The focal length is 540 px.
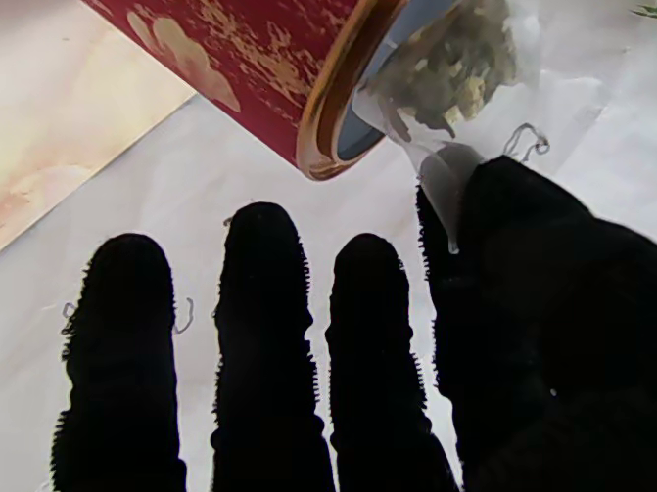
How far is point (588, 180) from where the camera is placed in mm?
428

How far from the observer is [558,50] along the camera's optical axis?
0.503 m

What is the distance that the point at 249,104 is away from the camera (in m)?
0.136

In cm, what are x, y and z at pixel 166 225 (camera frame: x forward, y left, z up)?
(39.1, 11.4, 1.5)

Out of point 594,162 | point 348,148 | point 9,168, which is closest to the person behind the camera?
point 348,148

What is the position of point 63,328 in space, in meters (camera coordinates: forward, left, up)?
(0.327, 0.155, -0.048)

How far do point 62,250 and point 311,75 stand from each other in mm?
288

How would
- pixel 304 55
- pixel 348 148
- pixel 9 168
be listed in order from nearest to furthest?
1. pixel 304 55
2. pixel 348 148
3. pixel 9 168

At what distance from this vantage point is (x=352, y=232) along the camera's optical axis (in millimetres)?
393

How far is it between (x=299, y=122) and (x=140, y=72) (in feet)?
0.814

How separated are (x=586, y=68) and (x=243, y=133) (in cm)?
32.8

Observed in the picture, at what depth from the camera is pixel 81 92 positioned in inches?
12.12

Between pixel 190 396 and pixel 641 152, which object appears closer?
pixel 190 396

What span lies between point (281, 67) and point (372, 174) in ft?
1.001

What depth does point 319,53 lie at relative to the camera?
116 millimetres

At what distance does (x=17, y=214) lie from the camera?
0.331 meters

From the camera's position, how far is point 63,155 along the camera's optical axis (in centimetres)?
32.7

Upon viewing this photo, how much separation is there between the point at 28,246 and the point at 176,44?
26.2 cm

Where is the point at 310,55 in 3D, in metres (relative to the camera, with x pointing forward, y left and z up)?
(0.117, 0.004, 0.042)

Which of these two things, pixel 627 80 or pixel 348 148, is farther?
pixel 627 80

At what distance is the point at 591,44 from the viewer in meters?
0.511

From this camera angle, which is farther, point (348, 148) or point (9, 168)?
point (9, 168)

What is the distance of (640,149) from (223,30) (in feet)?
1.447
